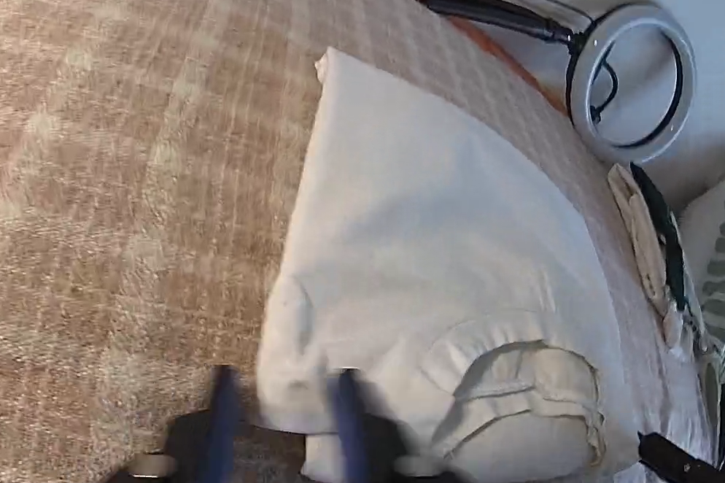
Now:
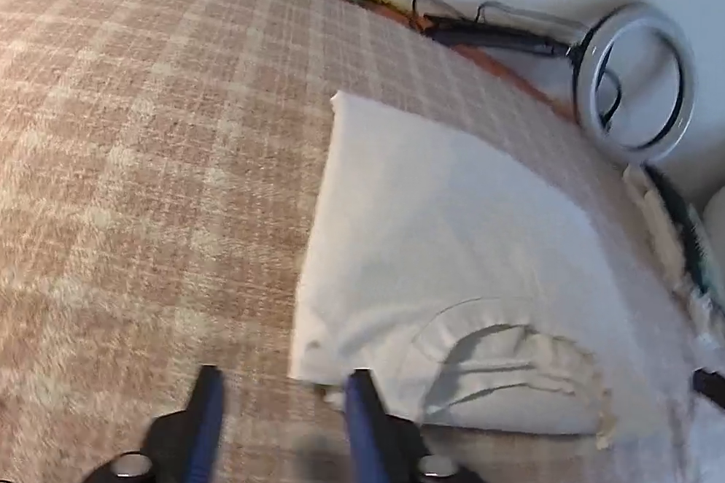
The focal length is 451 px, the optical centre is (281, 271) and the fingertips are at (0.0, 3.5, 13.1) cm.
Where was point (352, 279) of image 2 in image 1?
[339, 294]
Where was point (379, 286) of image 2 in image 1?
[371, 302]
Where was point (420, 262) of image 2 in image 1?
[418, 268]
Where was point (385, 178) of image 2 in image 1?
[381, 160]
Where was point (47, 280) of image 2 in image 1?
out of view
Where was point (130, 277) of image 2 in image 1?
[42, 304]
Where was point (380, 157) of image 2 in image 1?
[376, 134]
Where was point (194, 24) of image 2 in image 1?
out of view
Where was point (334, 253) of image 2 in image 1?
[318, 258]
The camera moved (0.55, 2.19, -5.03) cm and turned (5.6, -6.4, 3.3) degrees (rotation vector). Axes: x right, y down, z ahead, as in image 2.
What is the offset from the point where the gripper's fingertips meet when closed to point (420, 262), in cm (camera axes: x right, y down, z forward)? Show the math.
In image 1: (418, 268)
Lens distortion: small
Without the rotation = (418, 268) rotated by (-5.6, 6.4, -3.3) degrees = (477, 303)
Disparity in x = 477 − 420 = 57 px
Pixels from centre = 477 − 281 = 196 px
Depth = (focal length × move right − pixels from centre × move ahead) / disparity = (451 × 0.55 − 196 × (-5.03)) / 57 = (248.05 − (-985.88)) / 57 = 1233.93 / 57 = 21.6 cm
Right of the camera ≈ 6.9 cm
Down from the camera ≈ -0.5 cm
Offset = (right, down, depth) − fingertips = (6.9, -0.5, 21.6) − (0.0, 3.5, 13.1) = (6.9, -4.0, 8.5) cm
Would closing now pinch that exact spot? no
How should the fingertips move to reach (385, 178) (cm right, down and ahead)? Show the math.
In image 1: (381, 160)
Lens distortion: small
Without the rotation = (381, 160) rotated by (-5.6, 6.4, -3.3) degrees = (427, 196)
Disparity in x = 427 − 385 = 42 px
Pixels from centre = 427 − 281 = 146 px
Depth = (focal length × move right − pixels from centre × move ahead) / disparity = (451 × 0.55 − 146 × (-5.03)) / 42 = (248.05 − (-734.38)) / 42 = 982.43 / 42 = 23.4 cm
Right of the camera ≈ 5.6 cm
Down from the camera ≈ -5.0 cm
Offset = (right, down, depth) − fingertips = (5.6, -5.0, 23.4) − (0.0, 3.5, 13.1) = (5.6, -8.5, 10.3) cm
Would closing now pinch that exact spot? no
